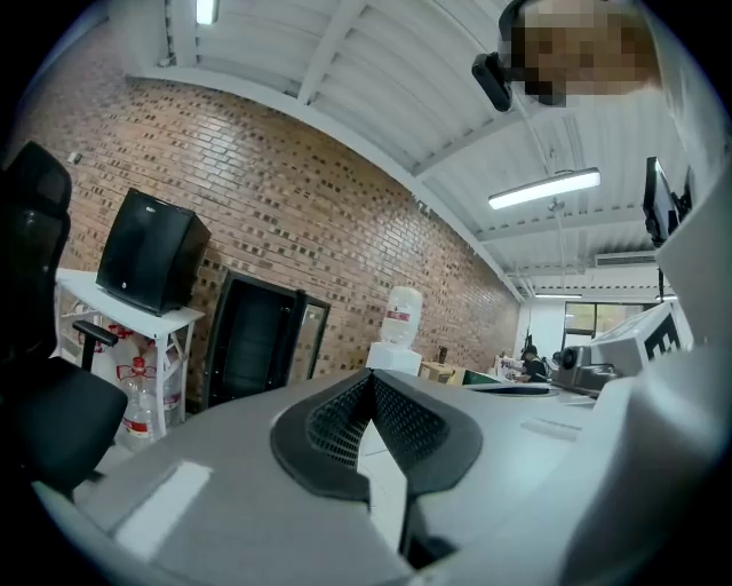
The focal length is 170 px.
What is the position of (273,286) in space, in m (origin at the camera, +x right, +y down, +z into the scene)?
(-0.429, -0.008, 0.732)

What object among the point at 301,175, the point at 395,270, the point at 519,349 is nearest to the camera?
the point at 301,175

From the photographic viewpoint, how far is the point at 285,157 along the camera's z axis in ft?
3.368

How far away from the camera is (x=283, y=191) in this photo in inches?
40.98

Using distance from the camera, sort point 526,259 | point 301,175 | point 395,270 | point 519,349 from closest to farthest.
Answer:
point 301,175 → point 395,270 → point 526,259 → point 519,349

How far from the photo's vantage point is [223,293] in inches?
24.18

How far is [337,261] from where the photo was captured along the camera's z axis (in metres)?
1.268

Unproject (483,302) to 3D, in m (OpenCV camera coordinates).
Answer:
(1.889, 0.235, 2.525)

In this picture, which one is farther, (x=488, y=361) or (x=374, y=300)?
(x=488, y=361)

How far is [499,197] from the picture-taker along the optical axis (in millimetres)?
1322

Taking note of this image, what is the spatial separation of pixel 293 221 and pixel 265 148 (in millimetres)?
627

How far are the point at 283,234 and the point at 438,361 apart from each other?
2.031 metres

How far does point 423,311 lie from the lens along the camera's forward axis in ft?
5.757

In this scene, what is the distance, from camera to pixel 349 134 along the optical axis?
4.206 ft

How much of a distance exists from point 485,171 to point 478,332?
7.518ft

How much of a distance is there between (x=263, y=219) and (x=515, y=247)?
364.9cm

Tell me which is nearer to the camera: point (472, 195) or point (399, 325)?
point (399, 325)

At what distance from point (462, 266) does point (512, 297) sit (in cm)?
276.8

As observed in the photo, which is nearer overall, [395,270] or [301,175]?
[301,175]

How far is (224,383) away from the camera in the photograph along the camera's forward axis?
798 mm

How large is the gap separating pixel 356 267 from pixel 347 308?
0.330 m

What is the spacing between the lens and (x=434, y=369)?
1481 mm

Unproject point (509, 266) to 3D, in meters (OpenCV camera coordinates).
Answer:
(3.062, -0.484, 3.113)
